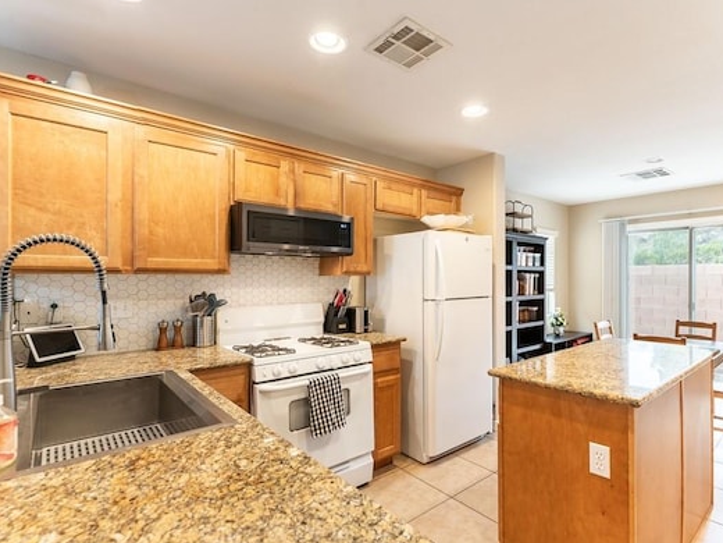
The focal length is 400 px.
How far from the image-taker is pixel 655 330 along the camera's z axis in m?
4.95

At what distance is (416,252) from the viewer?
2986 mm

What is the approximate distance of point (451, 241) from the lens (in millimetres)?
2977

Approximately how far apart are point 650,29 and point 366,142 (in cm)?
203

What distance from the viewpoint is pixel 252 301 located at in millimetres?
2853

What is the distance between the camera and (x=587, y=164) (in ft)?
12.5

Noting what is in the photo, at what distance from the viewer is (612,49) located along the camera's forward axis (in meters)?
1.90

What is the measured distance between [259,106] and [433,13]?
1.40 metres

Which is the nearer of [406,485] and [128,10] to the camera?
[128,10]

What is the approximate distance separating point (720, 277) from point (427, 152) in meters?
3.92

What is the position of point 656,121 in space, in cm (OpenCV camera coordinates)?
(214, -108, 273)

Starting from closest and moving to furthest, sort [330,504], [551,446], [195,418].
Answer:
[330,504] → [195,418] → [551,446]

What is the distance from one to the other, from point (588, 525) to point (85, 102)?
2.94 meters

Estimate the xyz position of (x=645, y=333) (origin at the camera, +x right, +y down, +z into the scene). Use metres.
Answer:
(3.80, 0.83, 5.04)

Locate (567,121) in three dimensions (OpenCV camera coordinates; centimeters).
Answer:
(151, -109, 280)

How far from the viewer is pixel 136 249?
2.14 metres

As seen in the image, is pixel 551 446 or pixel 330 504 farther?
pixel 551 446

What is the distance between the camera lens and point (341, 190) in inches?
115

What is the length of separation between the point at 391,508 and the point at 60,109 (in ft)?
9.02

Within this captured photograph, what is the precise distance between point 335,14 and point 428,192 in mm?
1939

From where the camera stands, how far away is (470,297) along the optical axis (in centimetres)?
310

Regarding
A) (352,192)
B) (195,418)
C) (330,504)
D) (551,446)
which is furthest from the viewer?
(352,192)

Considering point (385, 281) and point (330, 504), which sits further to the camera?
point (385, 281)
